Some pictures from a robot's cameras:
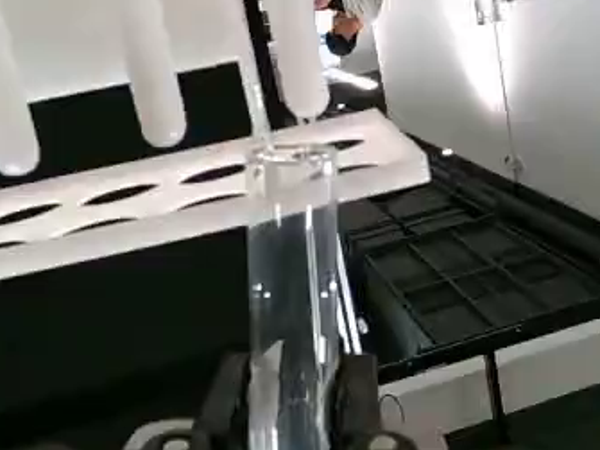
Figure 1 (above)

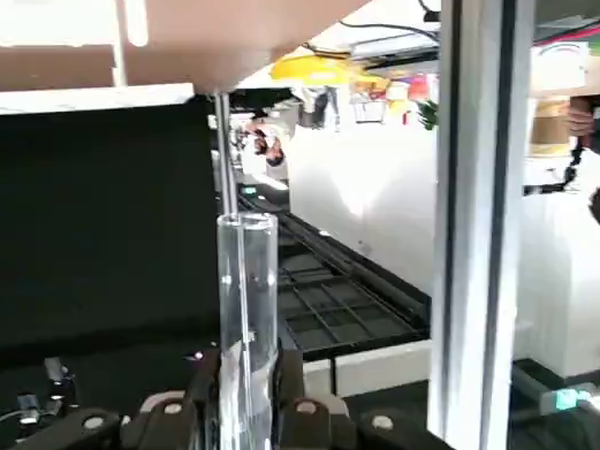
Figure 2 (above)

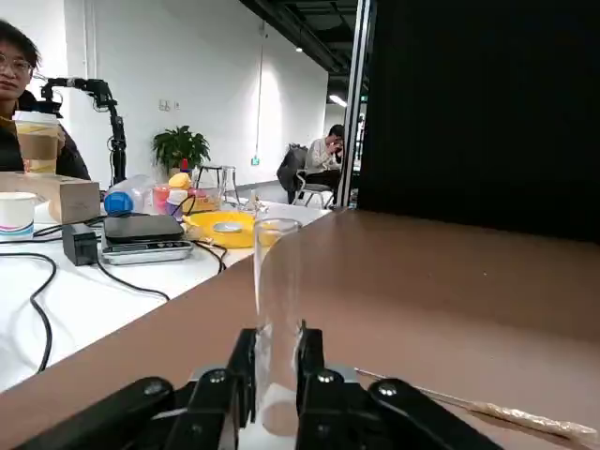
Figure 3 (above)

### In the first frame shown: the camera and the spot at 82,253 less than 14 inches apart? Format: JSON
{"result": true}

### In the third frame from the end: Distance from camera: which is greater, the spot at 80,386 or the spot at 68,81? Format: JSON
{"result": "spot at 80,386"}

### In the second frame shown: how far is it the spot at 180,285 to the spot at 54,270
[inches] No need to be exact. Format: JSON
{"result_in": 15}

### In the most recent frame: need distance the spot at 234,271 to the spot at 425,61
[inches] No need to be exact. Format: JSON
{"result_in": 37}

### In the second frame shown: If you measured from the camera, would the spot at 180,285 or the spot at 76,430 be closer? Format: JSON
{"result": "spot at 76,430"}

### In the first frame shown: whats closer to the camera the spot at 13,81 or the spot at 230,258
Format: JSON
{"result": "spot at 13,81"}

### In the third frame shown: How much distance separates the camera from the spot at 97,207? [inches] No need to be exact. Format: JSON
{"result_in": 34}

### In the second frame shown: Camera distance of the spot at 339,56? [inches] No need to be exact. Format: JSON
{"result_in": 31}

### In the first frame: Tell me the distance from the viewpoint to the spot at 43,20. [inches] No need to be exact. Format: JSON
{"result_in": 7}

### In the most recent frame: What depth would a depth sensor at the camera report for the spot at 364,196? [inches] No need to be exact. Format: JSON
{"result_in": 51}

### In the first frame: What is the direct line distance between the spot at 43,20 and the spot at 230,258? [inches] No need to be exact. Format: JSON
{"result_in": 50}

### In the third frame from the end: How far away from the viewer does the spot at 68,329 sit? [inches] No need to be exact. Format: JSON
{"result_in": 56}

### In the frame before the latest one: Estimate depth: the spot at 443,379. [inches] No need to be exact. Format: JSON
{"result_in": 13}

